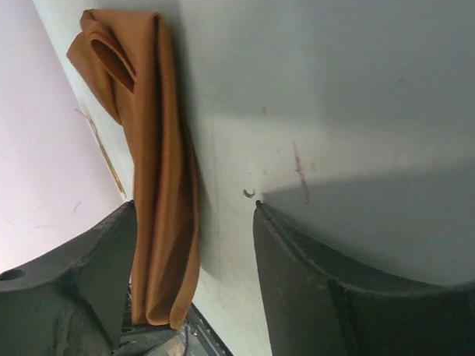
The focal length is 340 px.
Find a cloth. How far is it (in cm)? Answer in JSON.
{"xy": [121, 48], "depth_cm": 18.6}
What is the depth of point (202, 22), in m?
0.13
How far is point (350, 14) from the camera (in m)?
0.07
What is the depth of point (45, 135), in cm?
87.0
